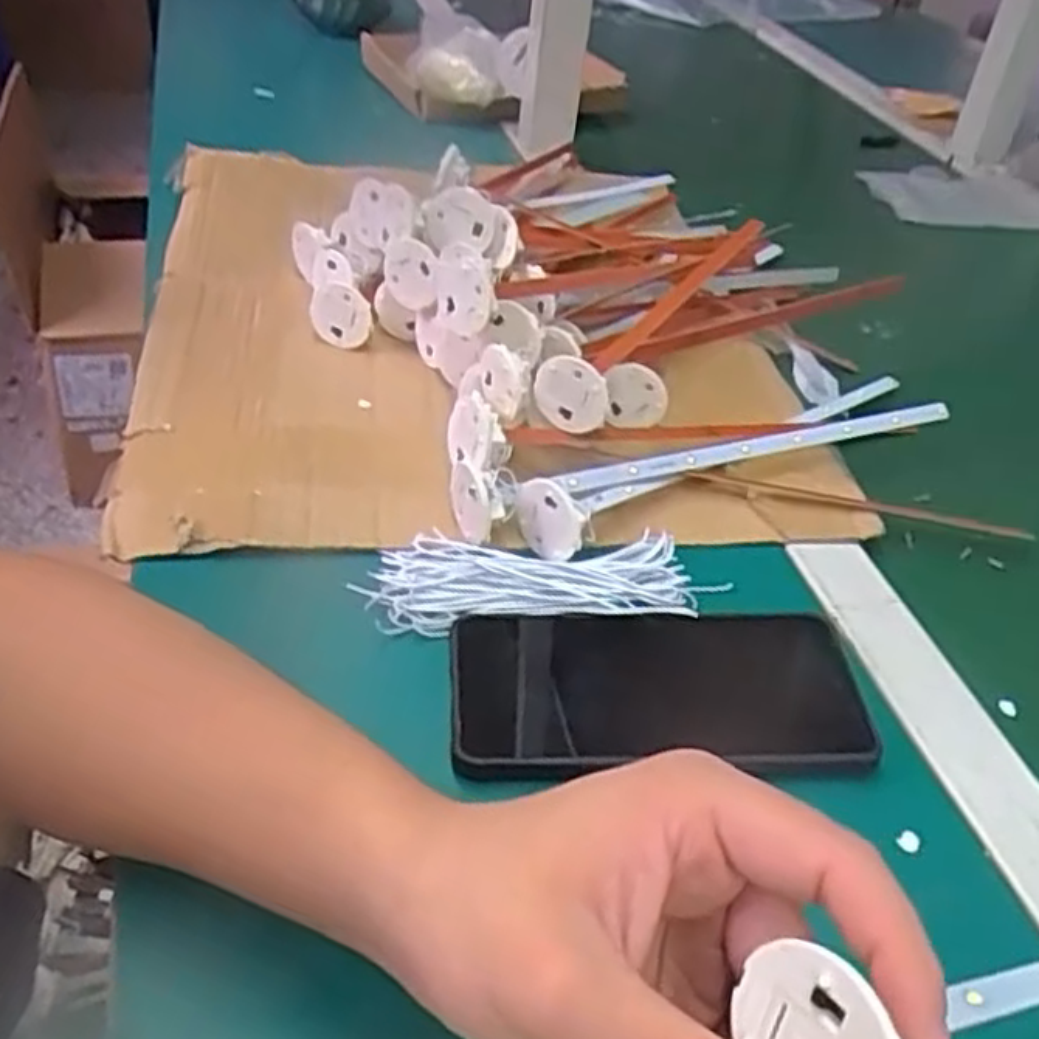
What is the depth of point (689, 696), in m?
0.409
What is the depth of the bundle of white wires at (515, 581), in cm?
44.7
